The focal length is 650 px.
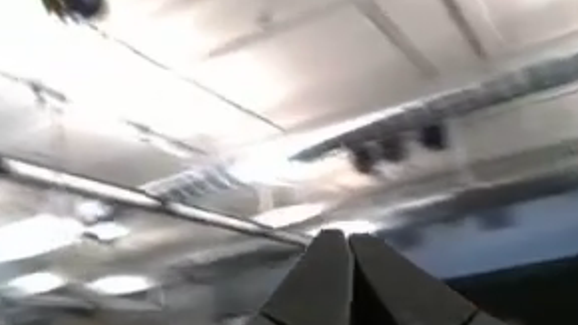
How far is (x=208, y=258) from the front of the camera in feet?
21.047

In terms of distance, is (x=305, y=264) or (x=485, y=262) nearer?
(x=305, y=264)

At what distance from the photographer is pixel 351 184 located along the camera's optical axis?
574.8 cm

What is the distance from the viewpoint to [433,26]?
3719mm

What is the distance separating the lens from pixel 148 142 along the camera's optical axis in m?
4.382

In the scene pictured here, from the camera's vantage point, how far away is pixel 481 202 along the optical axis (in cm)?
570.5

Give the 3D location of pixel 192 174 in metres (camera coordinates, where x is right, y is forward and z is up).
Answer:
(-0.735, 4.943, -0.089)

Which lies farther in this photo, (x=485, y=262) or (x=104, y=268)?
(x=104, y=268)

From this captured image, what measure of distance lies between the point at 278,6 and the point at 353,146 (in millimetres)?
1833

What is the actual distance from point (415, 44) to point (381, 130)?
960 millimetres

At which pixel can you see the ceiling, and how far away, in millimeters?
(230, 14), 3257 millimeters

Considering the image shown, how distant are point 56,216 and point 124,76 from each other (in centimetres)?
192.5

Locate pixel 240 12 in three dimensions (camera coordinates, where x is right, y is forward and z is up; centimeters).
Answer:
(-24.5, 325.3, 75.5)

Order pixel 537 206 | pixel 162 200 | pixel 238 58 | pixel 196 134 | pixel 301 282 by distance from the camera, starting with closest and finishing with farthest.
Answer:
pixel 301 282
pixel 238 58
pixel 196 134
pixel 162 200
pixel 537 206

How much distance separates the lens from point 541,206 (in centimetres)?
553.2

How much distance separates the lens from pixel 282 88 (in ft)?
13.470

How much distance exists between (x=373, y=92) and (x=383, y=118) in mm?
262

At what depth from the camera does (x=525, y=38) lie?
399.3 centimetres
